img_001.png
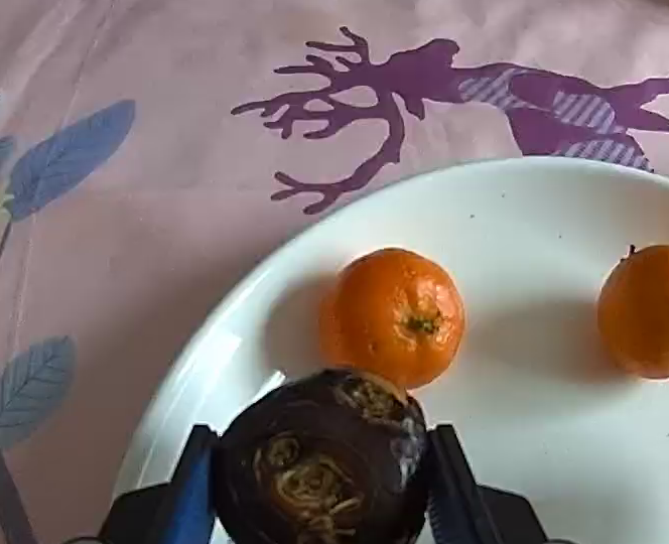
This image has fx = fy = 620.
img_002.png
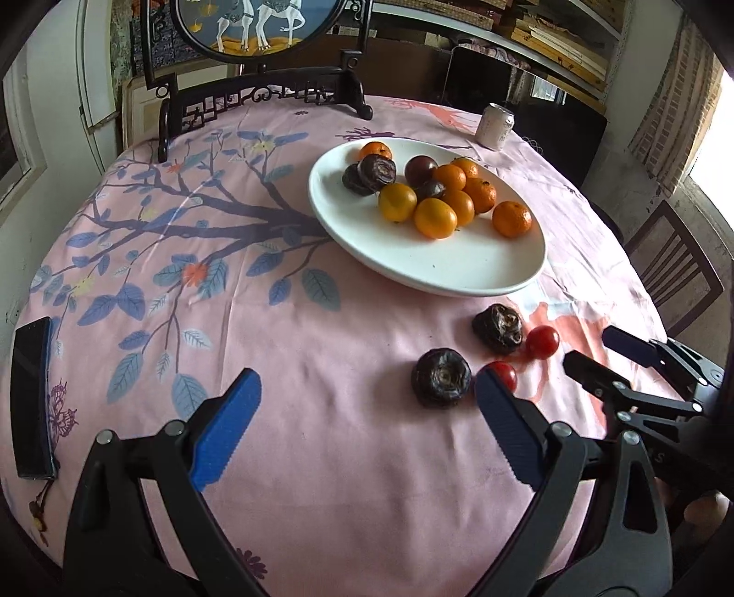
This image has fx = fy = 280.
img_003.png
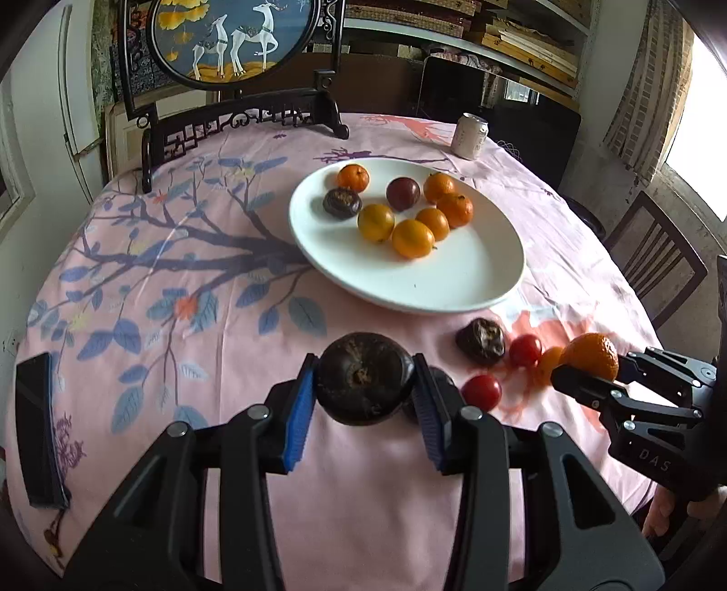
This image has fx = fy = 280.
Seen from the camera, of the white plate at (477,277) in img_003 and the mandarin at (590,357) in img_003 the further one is the white plate.
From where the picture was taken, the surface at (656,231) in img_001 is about 7.5 inches away.
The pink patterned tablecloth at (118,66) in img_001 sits 10.2 inches from the camera.
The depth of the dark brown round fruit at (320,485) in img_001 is 4.1 inches.
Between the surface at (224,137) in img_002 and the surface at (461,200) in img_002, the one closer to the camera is the surface at (461,200) in img_002.
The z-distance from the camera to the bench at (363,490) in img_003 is 5.7 inches.
